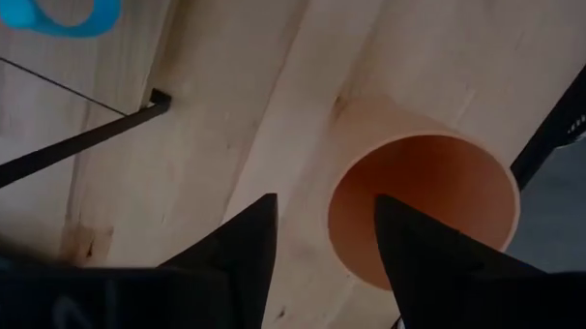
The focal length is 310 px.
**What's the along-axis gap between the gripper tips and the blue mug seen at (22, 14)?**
35 mm

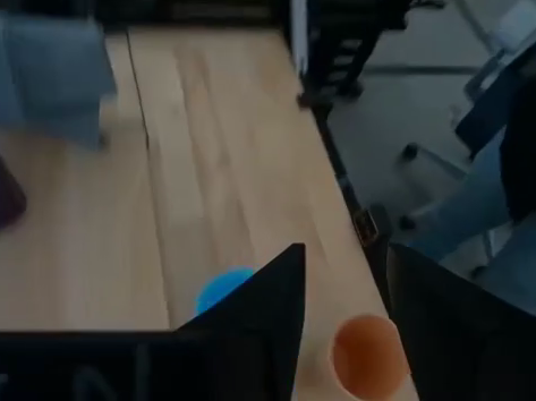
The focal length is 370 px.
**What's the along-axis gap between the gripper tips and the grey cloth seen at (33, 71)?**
260 mm

